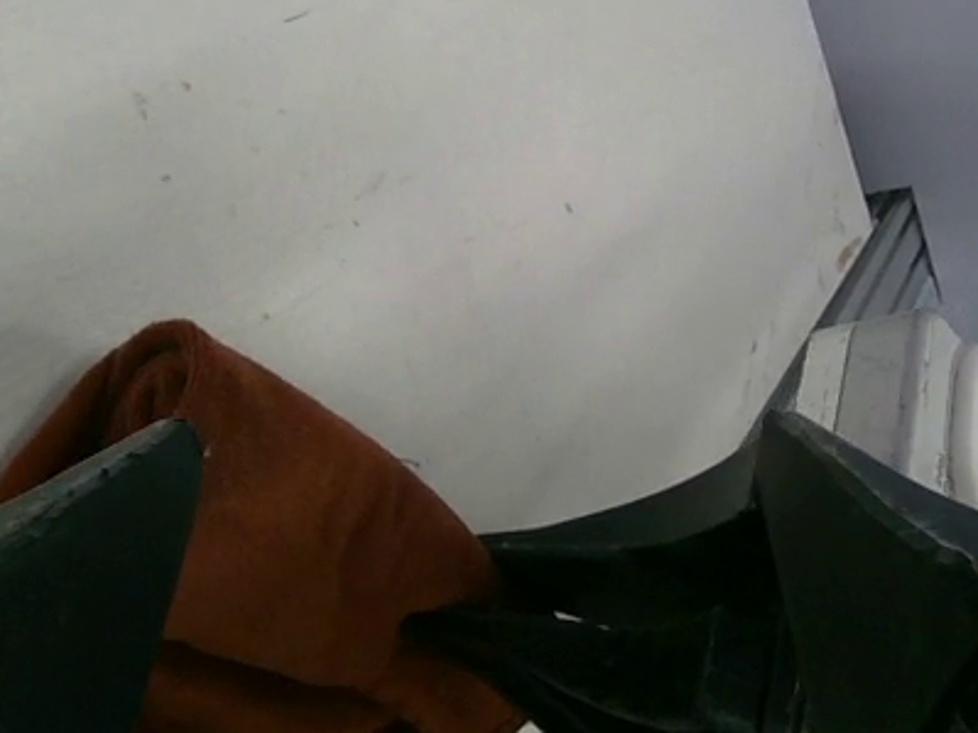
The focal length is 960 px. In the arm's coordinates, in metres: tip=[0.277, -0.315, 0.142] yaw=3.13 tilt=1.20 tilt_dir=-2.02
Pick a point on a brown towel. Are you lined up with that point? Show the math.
Brown towel: at (302, 726)
Spot straight below the gripper: (93, 425)
Error right in the picture: about 0.052 m
Error up in the picture: about -0.078 m
Picture right, in the arm's axes = (cos(yaw), sin(yaw)) = (cos(3.13), sin(3.13)) = (-1.000, 0.012)
Picture up, in the arm's axes = (-sin(yaw), cos(yaw)) = (-0.012, -1.000)
Move = error right * picture right + error up * picture up = 0.052 * (-1.000, 0.012) + (-0.078) * (-0.012, -1.000) = (-0.051, 0.079) m
Goal = tip + move = (0.277, -0.315) + (-0.051, 0.079) = (0.226, -0.236) m
Length of the move = sqrt((-0.051)^2 + 0.079^2) = 0.094 m
Lined up (within 0.02 m)? 0.094 >= 0.02, so no
